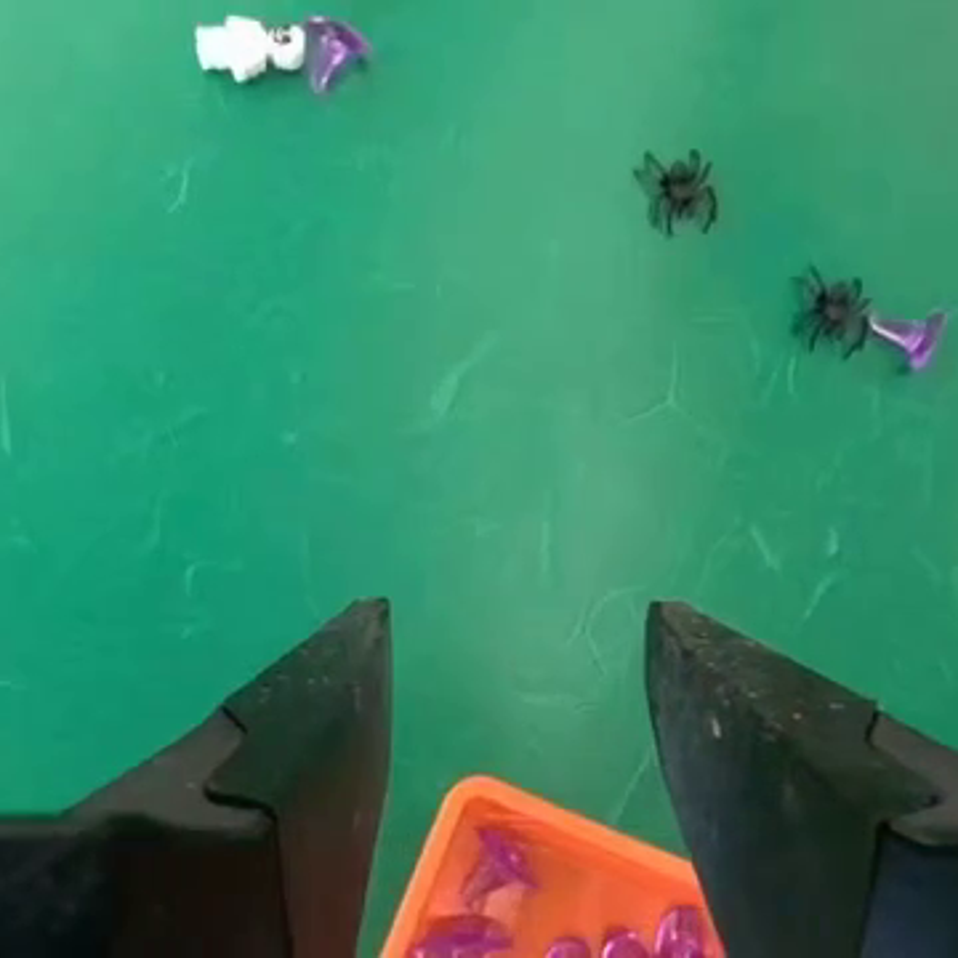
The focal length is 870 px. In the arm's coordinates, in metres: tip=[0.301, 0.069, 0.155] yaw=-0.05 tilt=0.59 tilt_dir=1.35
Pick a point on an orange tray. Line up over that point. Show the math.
Orange tray: pixel (616, 890)
Where the gripper would land: (422, 670)
Gap right in the picture ≈ 0.057 m
Gap up in the picture ≈ -0.064 m
Picture right, in the arm's axes = (cos(yaw), sin(yaw)) = (cos(-0.05), sin(-0.05)) = (0.999, -0.050)
Picture up, in the arm's axes = (-sin(yaw), cos(yaw)) = (0.050, 0.999)
Move = gap right × picture right + gap up × picture up = 0.057 × (0.999, -0.050) + (-0.064) × (0.050, 0.999) = (0.054, -0.067) m
Goal = tip + move = (0.301, 0.069) + (0.054, -0.067) = (0.355, 0.002) m
Distance to move = √(0.054² + (-0.067)²) = 0.086 m
Already lined up (within 0.02 m)? 0.086 ≥ 0.02, so no
